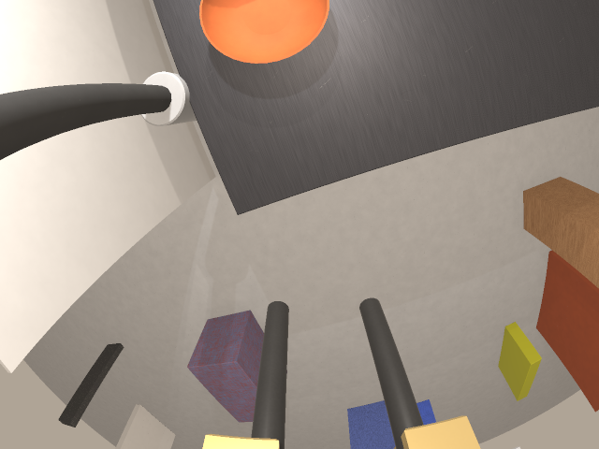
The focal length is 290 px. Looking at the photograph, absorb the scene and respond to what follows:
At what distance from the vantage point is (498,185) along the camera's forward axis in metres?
1.260

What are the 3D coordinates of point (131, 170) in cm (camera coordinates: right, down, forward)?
(-47.6, -15.2, 70.9)

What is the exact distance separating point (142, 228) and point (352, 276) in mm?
1094

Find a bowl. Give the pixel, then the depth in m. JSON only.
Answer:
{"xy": [262, 27], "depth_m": 0.357}

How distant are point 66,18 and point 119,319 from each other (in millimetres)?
1910

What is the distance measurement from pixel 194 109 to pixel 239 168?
123 millimetres

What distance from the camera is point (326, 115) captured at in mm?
412

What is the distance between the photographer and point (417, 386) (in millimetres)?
1891

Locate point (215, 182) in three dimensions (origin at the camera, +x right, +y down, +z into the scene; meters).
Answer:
(-0.399, -0.198, 1.320)

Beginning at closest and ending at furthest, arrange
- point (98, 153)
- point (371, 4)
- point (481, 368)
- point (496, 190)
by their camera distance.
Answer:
1. point (371, 4)
2. point (98, 153)
3. point (496, 190)
4. point (481, 368)

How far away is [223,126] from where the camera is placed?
42.3cm

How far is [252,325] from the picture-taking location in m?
1.554

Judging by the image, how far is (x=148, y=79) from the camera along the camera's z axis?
0.374 m

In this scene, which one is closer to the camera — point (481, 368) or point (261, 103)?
point (261, 103)

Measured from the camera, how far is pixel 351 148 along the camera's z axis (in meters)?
0.430

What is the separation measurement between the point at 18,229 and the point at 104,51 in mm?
644

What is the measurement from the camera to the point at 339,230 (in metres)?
1.393

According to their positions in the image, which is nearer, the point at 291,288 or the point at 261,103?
the point at 261,103
